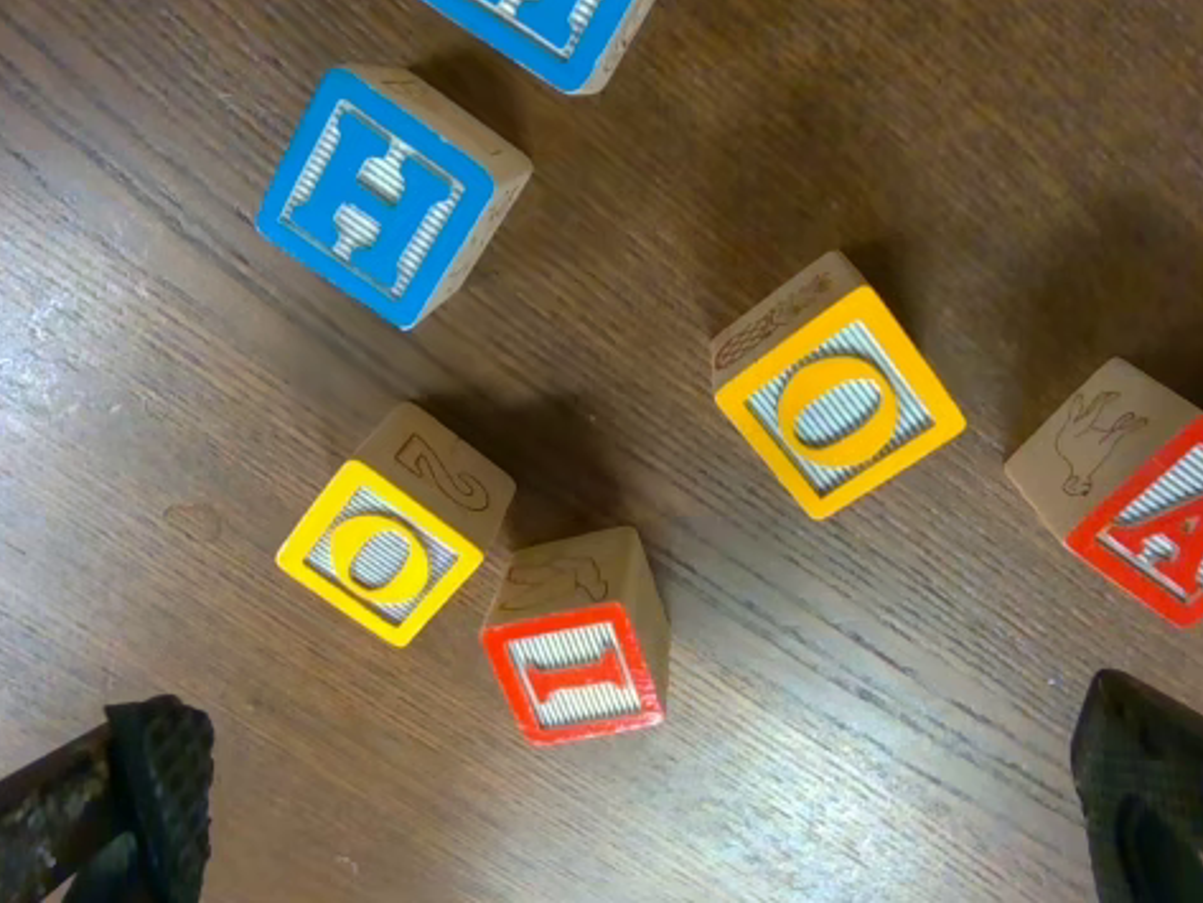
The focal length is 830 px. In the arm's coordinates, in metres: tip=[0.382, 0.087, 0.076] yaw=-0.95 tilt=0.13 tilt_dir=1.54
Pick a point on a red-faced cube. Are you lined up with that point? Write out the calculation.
Red-faced cube: pixel (578, 632)
Spot straight below the gripper: (654, 461)
Error right in the picture ≈ -0.012 m
Error up in the picture ≈ -0.023 m
Picture right, in the arm's axes = (cos(yaw), sin(yaw)) = (cos(-0.95), sin(-0.95)) = (0.582, -0.813)
Picture up, in the arm's axes = (-sin(yaw), cos(yaw)) = (0.813, 0.582)
Move = error right * picture right + error up * picture up = -0.012 * (0.582, -0.813) + (-0.023) * (0.813, 0.582) = (-0.026, -0.004) m
Target = tip + move = (0.382, 0.087) + (-0.026, -0.004) = (0.356, 0.083) m
Length of the move = sqrt((-0.026)^2 + (-0.004)^2) = 0.026 m
Lined up (within 0.02 m)? 0.026 >= 0.02, so no
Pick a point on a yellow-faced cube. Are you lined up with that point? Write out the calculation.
Yellow-faced cube: pixel (832, 398)
Spot straight below the gripper: (654, 461)
Error right in the picture ≈ 0.029 m
Error up in the picture ≈ 0.026 m
Picture right, in the arm's axes = (cos(yaw), sin(yaw)) = (cos(-0.95), sin(-0.95)) = (0.582, -0.813)
Picture up, in the arm's axes = (-sin(yaw), cos(yaw)) = (0.813, 0.582)
Move = error right * picture right + error up * picture up = 0.029 * (0.582, -0.813) + 0.026 * (0.813, 0.582) = (0.038, -0.008) m
Target = tip + move = (0.382, 0.087) + (0.038, -0.008) = (0.420, 0.079) m
Length of the move = sqrt(0.038^2 + (-0.008)^2) = 0.039 m
Lined up (within 0.02 m)? 0.039 >= 0.02, so no
